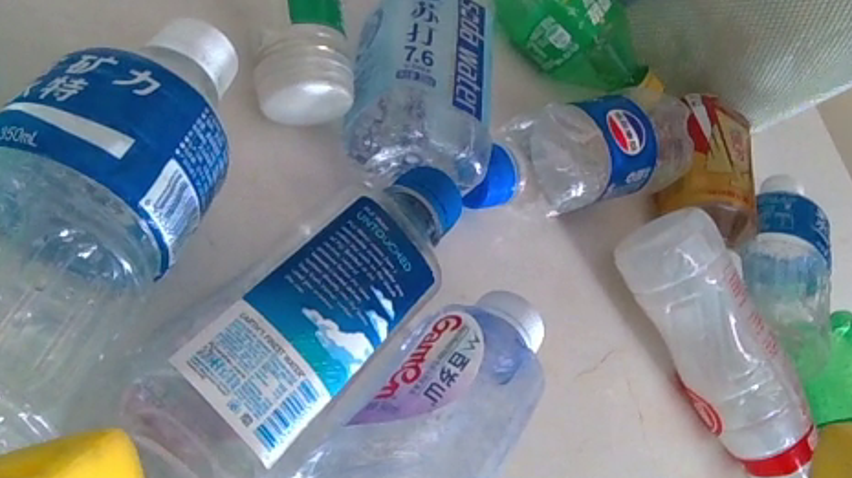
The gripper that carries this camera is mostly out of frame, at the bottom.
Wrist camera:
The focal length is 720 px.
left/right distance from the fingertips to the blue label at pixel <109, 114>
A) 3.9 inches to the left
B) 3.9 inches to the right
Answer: A
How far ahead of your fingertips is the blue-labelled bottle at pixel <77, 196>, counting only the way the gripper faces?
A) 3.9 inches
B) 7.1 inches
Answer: A
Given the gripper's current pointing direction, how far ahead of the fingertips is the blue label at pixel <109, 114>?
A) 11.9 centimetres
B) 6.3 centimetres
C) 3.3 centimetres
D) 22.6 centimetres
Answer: A
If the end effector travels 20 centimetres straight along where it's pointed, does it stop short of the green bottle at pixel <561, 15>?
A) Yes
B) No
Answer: A
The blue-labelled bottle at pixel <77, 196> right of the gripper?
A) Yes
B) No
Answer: B
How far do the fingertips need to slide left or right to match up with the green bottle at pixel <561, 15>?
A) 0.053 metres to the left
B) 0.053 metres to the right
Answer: B
